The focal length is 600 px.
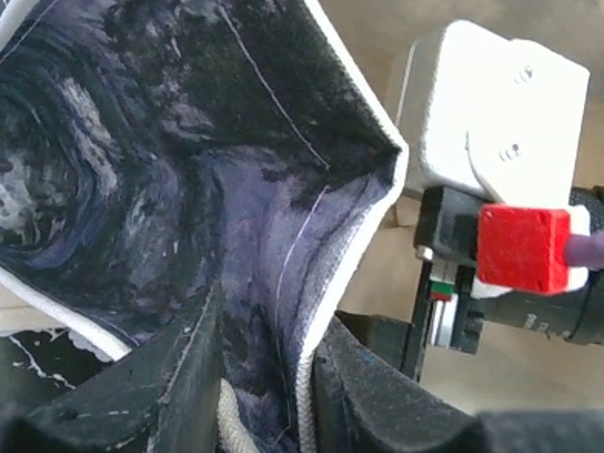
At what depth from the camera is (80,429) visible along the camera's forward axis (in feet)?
0.211

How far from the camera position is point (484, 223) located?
0.139 m

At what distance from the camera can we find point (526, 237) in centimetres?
13.3

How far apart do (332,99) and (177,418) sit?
3.07 inches

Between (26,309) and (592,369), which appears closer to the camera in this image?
(592,369)

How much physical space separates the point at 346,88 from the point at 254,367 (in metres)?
0.066

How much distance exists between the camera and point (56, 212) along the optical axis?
319 millimetres

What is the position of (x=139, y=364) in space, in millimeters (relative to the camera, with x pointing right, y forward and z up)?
(-26, 93, -22)

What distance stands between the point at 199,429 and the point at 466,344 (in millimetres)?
121

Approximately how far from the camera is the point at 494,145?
5.58 inches

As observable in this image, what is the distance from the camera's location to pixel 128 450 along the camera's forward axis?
5.3 centimetres

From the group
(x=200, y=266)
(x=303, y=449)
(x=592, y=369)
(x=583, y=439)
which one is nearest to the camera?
(x=583, y=439)

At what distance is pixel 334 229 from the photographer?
0.405ft

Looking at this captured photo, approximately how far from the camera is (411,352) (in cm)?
19.3

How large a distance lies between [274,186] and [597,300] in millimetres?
120

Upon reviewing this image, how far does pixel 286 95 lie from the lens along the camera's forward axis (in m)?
0.143

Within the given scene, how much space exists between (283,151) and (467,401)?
0.690ft

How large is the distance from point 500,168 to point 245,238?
6.9 cm

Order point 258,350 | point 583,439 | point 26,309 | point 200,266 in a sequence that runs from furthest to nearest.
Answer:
point 26,309 > point 200,266 > point 258,350 > point 583,439

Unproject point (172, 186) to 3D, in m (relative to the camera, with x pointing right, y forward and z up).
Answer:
(-0.046, 0.211, 0.014)

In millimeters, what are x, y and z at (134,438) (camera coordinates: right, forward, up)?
(-17, 59, -21)

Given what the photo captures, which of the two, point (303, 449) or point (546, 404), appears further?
point (546, 404)
